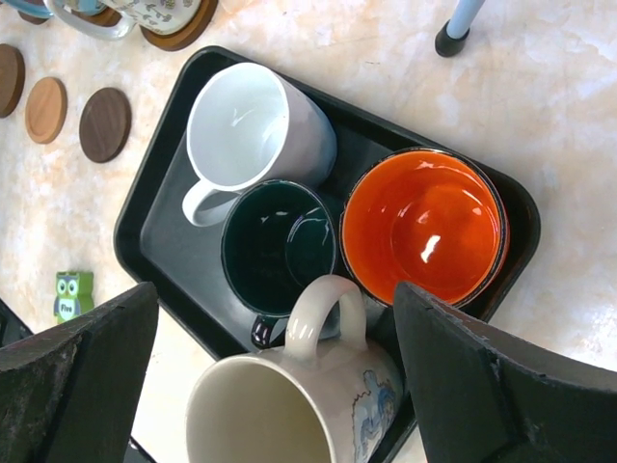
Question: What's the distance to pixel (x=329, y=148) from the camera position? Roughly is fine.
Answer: 32 cm

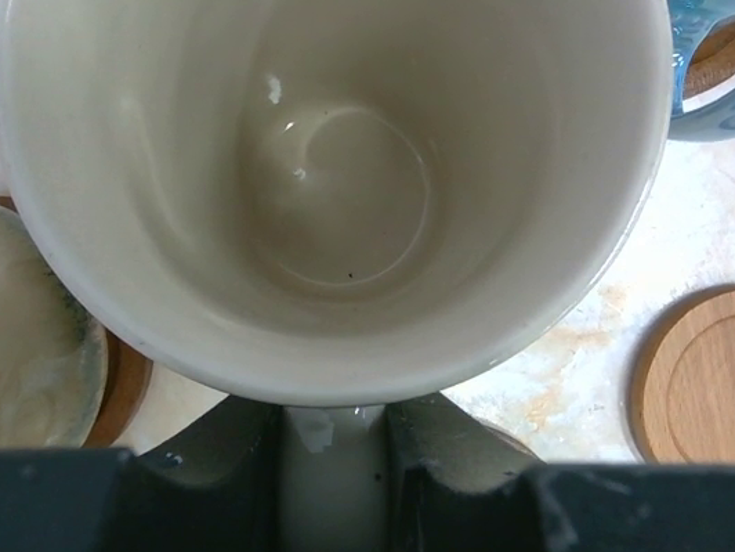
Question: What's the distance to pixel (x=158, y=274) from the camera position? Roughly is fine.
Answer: 10 cm

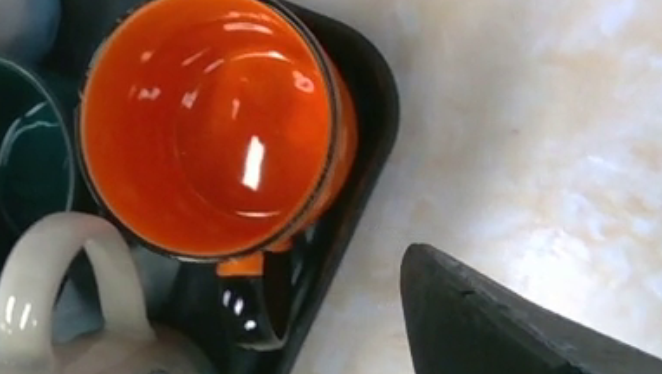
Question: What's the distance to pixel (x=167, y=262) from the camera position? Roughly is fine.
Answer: 33 cm

